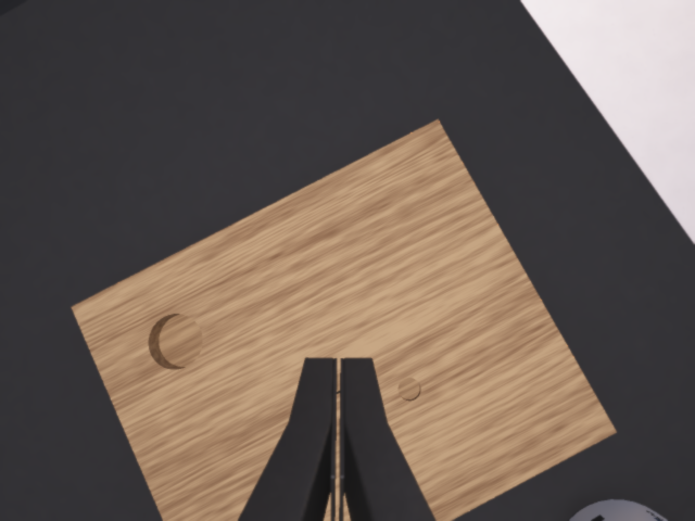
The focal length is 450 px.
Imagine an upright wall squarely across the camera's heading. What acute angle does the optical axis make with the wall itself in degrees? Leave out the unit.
7
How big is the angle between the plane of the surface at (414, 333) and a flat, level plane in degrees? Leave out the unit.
0
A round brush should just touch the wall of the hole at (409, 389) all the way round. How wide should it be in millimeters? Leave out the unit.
9
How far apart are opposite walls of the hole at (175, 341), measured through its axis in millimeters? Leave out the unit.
23
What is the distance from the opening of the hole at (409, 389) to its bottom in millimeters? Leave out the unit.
3
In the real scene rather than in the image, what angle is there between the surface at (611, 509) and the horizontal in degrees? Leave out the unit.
90
